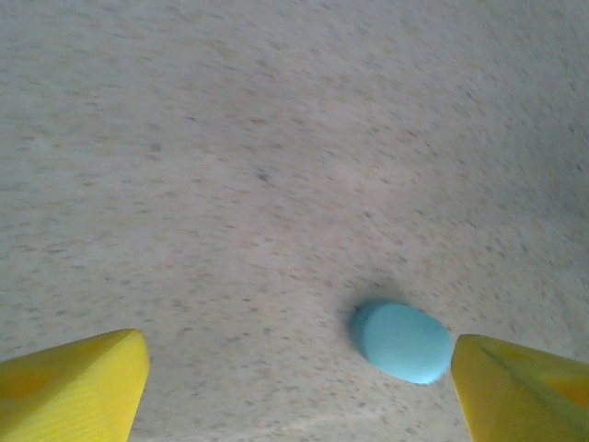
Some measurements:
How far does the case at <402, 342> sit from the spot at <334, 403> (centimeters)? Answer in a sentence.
The spot at <334, 403> and the case at <402, 342> are 5.8 centimetres apart.
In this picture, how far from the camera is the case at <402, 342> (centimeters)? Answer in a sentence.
The camera sees the case at <402, 342> at a depth of 20.6 centimetres.
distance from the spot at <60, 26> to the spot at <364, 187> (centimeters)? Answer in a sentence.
The segment joining the spot at <60, 26> and the spot at <364, 187> has a length of 20.2 centimetres.
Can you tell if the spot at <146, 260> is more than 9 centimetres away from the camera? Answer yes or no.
yes
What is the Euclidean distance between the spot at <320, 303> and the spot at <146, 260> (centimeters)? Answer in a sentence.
In the real scene, the spot at <320, 303> and the spot at <146, 260> are separated by 10.5 centimetres, point to point.
